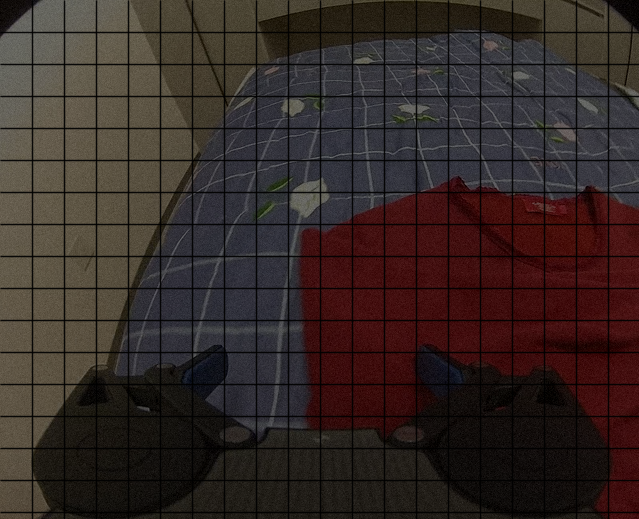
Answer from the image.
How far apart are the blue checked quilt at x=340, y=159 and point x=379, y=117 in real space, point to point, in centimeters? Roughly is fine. approx. 11 cm
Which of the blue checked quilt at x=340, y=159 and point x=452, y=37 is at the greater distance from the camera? point x=452, y=37
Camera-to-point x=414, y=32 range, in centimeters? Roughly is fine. approx. 104 cm
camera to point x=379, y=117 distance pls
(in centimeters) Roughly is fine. approx. 36 cm
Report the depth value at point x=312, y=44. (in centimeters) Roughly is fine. approx. 115 cm
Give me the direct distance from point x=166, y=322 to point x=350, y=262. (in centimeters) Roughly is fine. approx. 17 cm
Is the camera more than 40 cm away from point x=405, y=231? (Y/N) N
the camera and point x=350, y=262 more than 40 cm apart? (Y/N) N
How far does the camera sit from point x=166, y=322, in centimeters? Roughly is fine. approx. 23 cm
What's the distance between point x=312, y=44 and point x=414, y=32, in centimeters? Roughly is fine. approx. 52 cm
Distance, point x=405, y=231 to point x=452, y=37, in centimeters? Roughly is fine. approx. 81 cm
